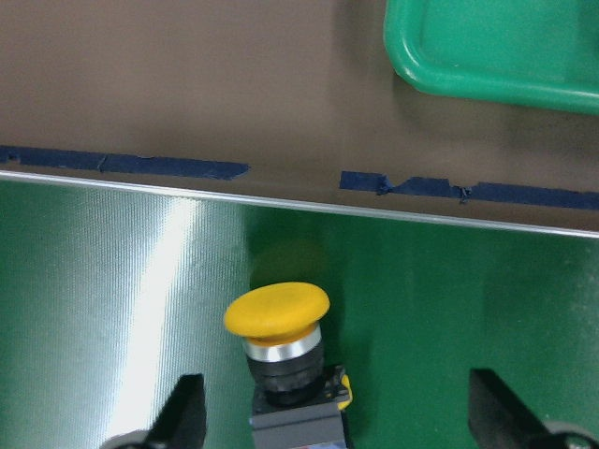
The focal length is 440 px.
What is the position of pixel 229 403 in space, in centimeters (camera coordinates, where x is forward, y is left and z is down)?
(18.2, 3.0, 7.5)

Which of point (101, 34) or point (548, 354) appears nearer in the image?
point (548, 354)

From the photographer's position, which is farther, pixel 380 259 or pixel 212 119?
pixel 212 119

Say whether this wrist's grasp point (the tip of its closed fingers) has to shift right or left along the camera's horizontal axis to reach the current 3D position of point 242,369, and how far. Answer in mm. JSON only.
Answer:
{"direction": "left", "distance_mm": 36}

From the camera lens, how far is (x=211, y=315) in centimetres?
17.7

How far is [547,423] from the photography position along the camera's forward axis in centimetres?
18.2

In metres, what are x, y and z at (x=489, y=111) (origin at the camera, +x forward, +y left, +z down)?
(0.233, -0.101, -0.060)

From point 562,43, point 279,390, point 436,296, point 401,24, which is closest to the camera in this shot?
point 279,390

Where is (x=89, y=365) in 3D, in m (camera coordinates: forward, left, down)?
(0.180, 0.088, 0.058)

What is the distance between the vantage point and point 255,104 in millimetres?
235

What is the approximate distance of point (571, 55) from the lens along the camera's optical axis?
0.743 ft

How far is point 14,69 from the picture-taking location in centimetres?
23.6

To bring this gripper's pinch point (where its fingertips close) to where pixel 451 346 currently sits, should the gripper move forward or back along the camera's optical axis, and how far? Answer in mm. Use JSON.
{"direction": "forward", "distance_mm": 19}

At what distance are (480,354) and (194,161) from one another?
17.0cm

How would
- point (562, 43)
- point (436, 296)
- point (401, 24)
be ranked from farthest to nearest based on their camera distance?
point (562, 43) > point (401, 24) > point (436, 296)

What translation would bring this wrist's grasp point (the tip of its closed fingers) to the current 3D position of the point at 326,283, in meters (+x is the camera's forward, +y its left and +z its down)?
(0.016, 0.002, -0.034)

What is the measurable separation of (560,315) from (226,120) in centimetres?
18.3

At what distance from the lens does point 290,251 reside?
0.174 meters

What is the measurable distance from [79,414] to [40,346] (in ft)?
0.109

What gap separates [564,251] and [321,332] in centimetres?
10.2

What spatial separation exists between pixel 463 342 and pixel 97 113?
217mm

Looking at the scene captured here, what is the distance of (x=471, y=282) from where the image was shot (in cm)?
17.5

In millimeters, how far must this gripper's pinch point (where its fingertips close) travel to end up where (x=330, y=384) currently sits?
4

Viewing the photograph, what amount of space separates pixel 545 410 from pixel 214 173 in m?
0.193

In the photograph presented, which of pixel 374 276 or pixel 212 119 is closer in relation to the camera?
pixel 374 276

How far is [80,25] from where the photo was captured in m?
0.232

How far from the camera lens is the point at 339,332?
0.586 ft
